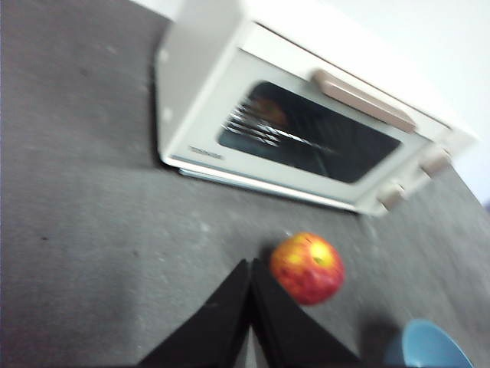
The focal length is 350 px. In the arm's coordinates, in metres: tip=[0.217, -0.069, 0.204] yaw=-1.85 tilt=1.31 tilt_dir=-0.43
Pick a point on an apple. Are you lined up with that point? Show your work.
Apple: at (306, 267)
Where the gripper would land if lowered straight down: below the image
Error right in the image ~ 0.136 m
Error up in the image ~ 0.144 m
Image right, in the arm's axes = (cos(yaw), sin(yaw)) = (cos(-1.85), sin(-1.85)) = (-0.276, -0.961)
Image up, in the arm's axes = (-sin(yaw), cos(yaw)) = (0.961, -0.276)
Move = error right * image right + error up * image up = 0.136 * (-0.276, -0.961) + 0.144 * (0.961, -0.276) = (0.101, -0.170) m
New position = tip + move = (0.217, -0.069) + (0.101, -0.170) = (0.318, -0.239) m
Distance to move = sqrt(0.101**2 + (-0.170)**2) = 0.198 m
Lined up (within 0.02 m)? 0.198 >= 0.02, so no
